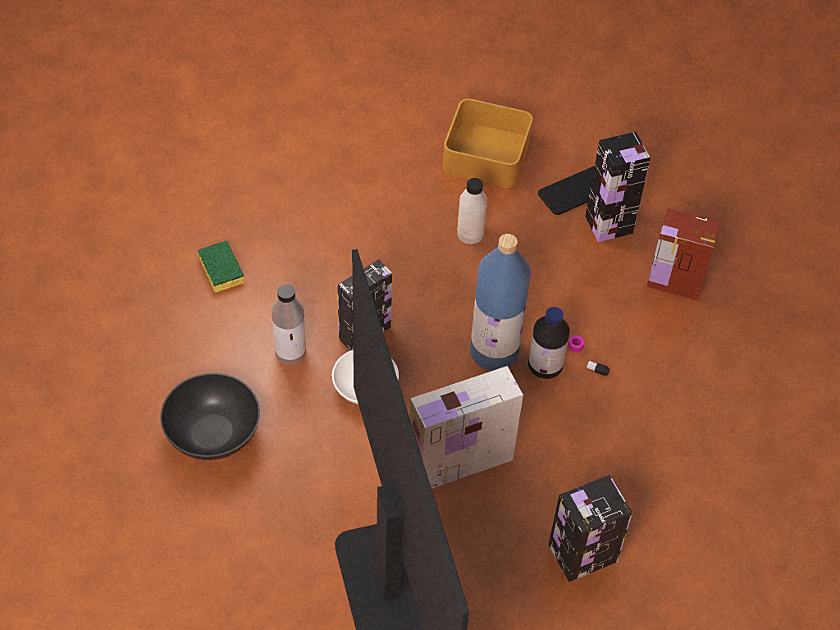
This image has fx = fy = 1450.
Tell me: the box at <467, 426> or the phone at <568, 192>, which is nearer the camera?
The box.

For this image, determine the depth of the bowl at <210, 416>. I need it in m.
About 2.50m.

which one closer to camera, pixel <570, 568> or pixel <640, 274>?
Pixel <570, 568>.

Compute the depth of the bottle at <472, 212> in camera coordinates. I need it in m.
About 2.68m.

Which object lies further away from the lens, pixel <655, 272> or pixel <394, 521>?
Pixel <655, 272>.

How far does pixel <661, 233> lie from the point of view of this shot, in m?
About 2.58m.

